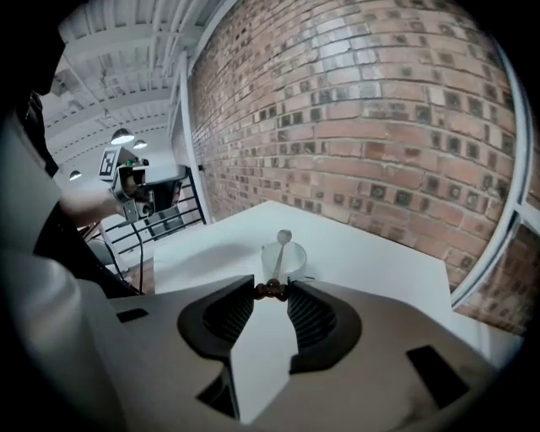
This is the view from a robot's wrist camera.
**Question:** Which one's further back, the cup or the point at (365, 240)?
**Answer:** point at (365, 240)

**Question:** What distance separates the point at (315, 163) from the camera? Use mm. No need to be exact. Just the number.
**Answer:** 456

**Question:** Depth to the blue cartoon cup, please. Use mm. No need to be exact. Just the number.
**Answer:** Blue cartoon cup not visible

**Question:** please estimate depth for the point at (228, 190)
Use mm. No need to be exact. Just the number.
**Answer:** 1171

